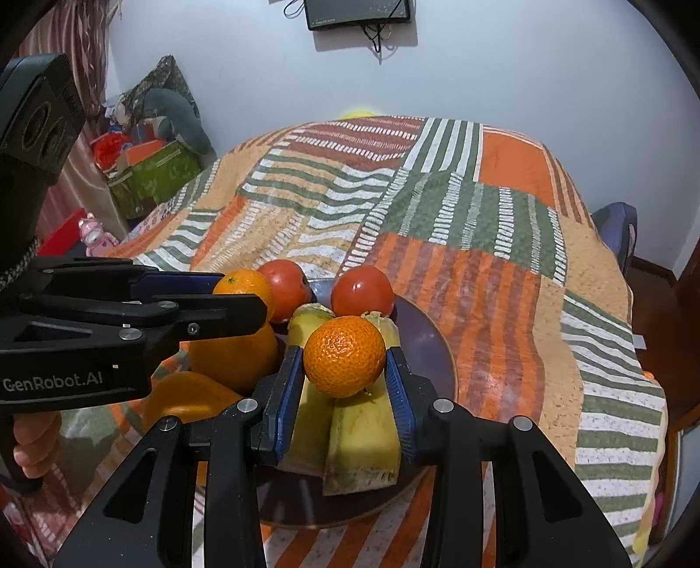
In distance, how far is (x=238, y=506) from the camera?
0.136 ft

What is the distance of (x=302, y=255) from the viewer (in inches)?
10.55

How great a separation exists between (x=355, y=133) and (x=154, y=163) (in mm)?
1244

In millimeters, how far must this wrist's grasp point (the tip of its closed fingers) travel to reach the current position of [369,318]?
49

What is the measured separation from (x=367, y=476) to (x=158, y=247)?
398 millimetres

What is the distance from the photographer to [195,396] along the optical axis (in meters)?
0.103

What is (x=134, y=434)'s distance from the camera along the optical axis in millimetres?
144

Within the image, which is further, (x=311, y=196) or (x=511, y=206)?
(x=311, y=196)

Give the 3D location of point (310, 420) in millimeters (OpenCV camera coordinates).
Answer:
(-16, 66, 126)

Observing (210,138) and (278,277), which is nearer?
(278,277)

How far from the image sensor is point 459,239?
0.239 meters

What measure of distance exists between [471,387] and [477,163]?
302mm

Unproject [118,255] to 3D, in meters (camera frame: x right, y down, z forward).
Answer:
(-0.359, -0.055, 0.323)

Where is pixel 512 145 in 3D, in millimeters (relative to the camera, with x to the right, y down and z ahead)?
(278, -237, 331)

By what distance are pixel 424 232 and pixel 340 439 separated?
0.678ft

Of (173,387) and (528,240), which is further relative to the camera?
(528,240)

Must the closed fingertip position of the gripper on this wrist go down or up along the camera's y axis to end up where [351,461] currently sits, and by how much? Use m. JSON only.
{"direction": "down", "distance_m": 0.037}

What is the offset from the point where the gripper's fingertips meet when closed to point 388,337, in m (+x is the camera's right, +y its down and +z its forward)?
(0.027, -0.008, 0.030)

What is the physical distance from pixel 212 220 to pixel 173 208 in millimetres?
165

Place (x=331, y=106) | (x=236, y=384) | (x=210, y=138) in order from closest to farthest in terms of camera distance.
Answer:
(x=236, y=384)
(x=331, y=106)
(x=210, y=138)

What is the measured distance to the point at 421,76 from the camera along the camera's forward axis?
771 mm

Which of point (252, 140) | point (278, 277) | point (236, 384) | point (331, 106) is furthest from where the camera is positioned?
point (331, 106)

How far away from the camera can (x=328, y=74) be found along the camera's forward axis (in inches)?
34.02

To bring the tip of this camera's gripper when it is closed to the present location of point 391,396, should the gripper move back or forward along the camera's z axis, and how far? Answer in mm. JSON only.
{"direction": "back", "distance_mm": 33}

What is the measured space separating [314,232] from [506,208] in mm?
219

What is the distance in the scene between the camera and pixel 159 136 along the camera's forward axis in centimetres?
102.3

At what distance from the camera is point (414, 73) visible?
2.520 feet
